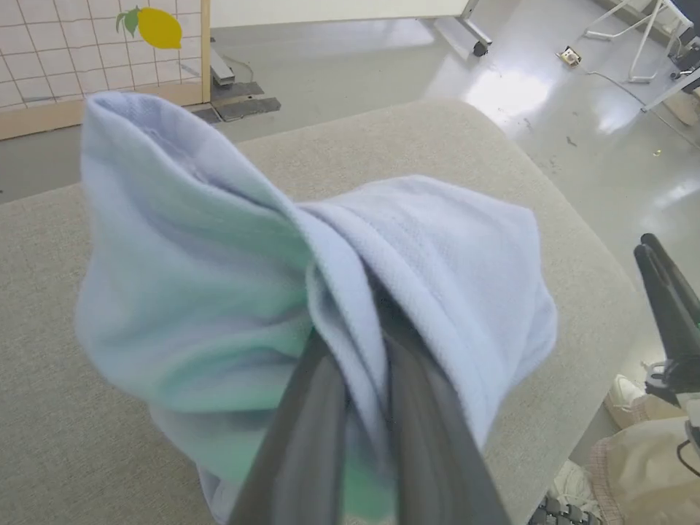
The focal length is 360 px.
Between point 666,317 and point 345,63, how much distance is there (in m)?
1.195

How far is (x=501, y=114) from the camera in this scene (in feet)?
4.678

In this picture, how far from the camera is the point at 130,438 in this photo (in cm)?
24.1

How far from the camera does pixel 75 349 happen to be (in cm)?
25.5

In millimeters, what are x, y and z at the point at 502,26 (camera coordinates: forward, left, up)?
(1825, -814, 1265)

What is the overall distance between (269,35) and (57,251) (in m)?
1.080

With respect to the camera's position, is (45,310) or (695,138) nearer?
(45,310)

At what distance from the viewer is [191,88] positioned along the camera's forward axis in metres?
0.830

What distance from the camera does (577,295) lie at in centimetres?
47.3

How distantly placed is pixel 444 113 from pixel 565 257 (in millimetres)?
306

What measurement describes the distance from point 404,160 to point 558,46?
2190 millimetres

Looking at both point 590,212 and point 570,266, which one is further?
point 590,212

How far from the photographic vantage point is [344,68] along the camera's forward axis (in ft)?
3.812

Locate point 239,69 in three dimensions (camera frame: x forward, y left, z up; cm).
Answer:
(98.8, 31.3, 54.8)

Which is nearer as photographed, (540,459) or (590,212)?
(540,459)

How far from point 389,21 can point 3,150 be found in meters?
1.336

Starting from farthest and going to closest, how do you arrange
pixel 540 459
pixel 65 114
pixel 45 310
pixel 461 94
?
pixel 461 94 > pixel 65 114 > pixel 540 459 > pixel 45 310

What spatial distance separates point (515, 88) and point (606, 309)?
57.18 inches

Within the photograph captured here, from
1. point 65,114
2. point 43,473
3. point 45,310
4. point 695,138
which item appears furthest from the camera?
point 695,138

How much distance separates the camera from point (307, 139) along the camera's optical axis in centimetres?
45.5

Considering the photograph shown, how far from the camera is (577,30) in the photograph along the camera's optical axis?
2209 mm

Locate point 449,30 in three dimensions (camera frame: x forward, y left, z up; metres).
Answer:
(1.542, -0.447, 1.042)

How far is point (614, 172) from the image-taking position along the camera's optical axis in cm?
159.2
